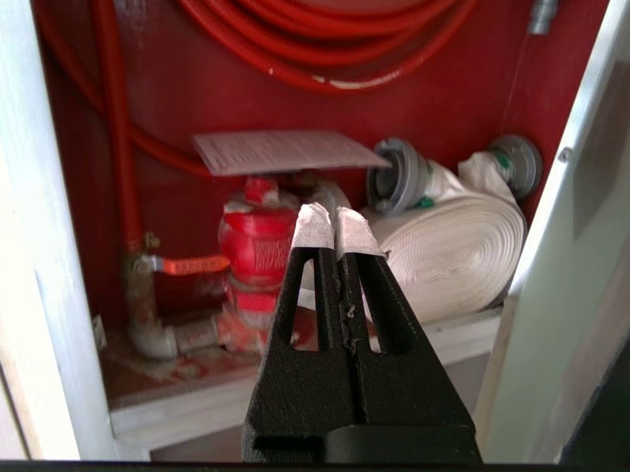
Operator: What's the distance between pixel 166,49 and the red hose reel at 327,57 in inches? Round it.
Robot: 7 inches
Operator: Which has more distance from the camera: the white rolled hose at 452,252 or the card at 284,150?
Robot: the white rolled hose
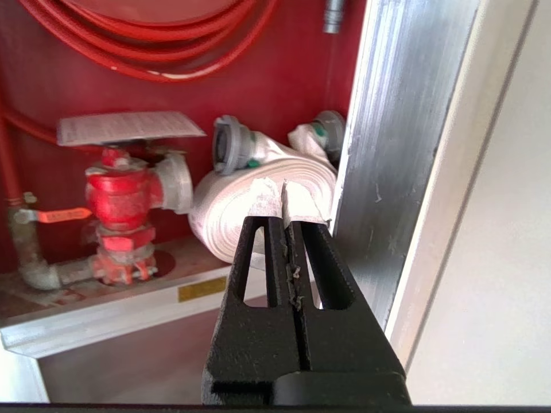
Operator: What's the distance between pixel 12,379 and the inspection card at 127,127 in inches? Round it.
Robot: 17 inches
